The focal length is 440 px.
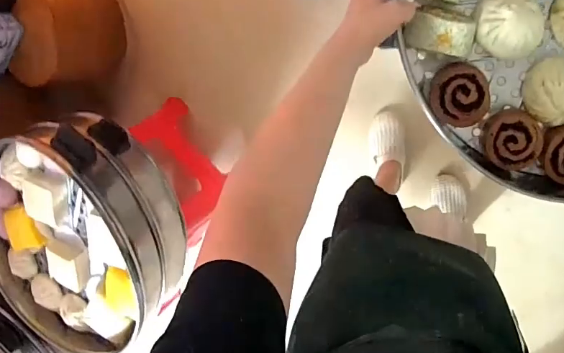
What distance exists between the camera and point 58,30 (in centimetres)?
101.1

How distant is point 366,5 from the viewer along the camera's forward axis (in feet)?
1.39

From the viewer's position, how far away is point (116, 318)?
0.79 meters

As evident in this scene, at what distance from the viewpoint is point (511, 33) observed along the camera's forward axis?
46.6cm

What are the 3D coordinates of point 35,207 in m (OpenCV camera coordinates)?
(-0.517, 0.073, 0.815)

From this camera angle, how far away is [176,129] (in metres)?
1.33

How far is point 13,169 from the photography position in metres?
0.85

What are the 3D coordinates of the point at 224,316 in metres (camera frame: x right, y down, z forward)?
(-0.044, 0.098, 0.301)

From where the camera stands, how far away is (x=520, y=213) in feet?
3.65

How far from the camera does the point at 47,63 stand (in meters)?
1.06

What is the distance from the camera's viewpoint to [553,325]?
1.27 meters

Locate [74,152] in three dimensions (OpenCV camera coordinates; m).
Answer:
(-0.385, -0.036, 0.752)
